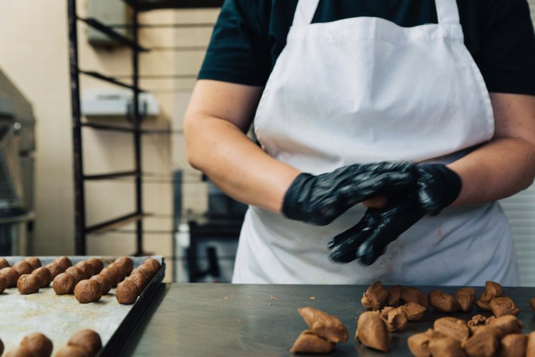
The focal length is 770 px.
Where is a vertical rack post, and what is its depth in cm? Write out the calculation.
Pixel: (138, 138)
Endpoints: (133, 6), (140, 254)
Size in the image = √((140 − 133)² + (254 − 6)²) = 248 px
Actual size ≈ 85.4 cm
Distance = focal length × actual size ÷ size in the image = 770 × 85.4 ÷ 248 = 265.2 cm
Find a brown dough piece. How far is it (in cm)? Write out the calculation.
Pixel: (324, 325)
Endpoints: (298, 308), (346, 338)
Size in the image = √((346 − 298)² + (338 − 308)²) = 57 px
Actual size ≈ 6.6 cm
Distance = focal length × actual size ÷ size in the image = 770 × 6.6 ÷ 57 = 89.2 cm
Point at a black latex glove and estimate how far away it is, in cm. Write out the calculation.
Pixel: (342, 189)
Endpoints: (282, 208), (413, 168)
Size in the image = √((413 − 282)² + (208 − 168)²) = 137 px
Actual size ≈ 18.3 cm
Distance = focal length × actual size ÷ size in the image = 770 × 18.3 ÷ 137 = 102.9 cm
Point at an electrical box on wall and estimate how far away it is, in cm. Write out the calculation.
Pixel: (116, 103)
Endpoints: (81, 102), (158, 105)
Size in the image = √((158 − 81)² + (105 − 102)²) = 77 px
Actual size ≈ 27.3 cm
Distance = focal length × actual size ÷ size in the image = 770 × 27.3 ÷ 77 = 273.0 cm
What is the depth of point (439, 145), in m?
1.235
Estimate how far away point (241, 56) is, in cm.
126.6
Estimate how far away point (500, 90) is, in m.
1.272
